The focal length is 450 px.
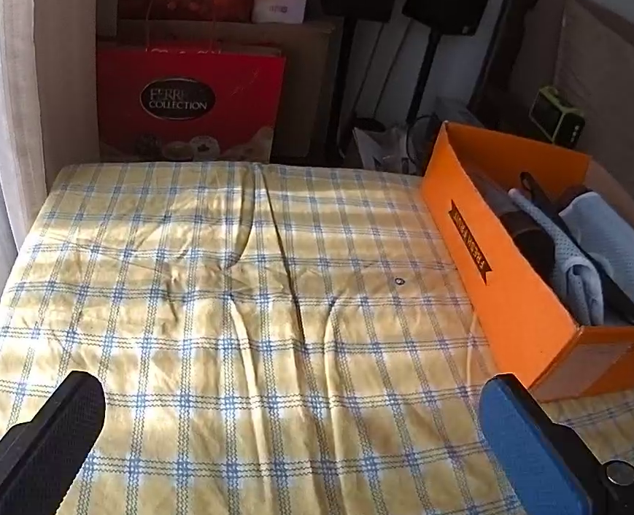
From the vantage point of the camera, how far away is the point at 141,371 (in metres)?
0.280

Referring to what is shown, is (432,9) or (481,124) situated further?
(481,124)

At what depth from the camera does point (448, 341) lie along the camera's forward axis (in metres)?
0.353

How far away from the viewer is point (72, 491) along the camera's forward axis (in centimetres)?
20.8

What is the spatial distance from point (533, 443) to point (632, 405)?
36.4 centimetres

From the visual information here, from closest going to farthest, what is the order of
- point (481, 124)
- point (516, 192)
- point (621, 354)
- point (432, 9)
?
point (621, 354) < point (516, 192) < point (432, 9) < point (481, 124)

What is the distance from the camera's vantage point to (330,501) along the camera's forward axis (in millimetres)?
236

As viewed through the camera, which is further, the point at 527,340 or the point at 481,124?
the point at 481,124

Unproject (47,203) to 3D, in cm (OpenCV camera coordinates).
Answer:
(-26.6, -5.2, 38.5)

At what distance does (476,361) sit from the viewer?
34.1cm

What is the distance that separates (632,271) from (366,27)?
2.955ft

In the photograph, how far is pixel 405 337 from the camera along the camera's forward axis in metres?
0.349

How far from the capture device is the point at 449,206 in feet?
1.399

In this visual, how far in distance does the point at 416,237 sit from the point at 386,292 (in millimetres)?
95

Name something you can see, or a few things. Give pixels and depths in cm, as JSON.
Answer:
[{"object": "checked tablecloth", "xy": [222, 332], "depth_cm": 31.8}]

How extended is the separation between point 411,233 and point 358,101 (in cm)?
81.0

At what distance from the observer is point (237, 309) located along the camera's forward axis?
0.336 metres

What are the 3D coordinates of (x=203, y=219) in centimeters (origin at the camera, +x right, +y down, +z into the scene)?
(-10.5, -3.5, 40.5)
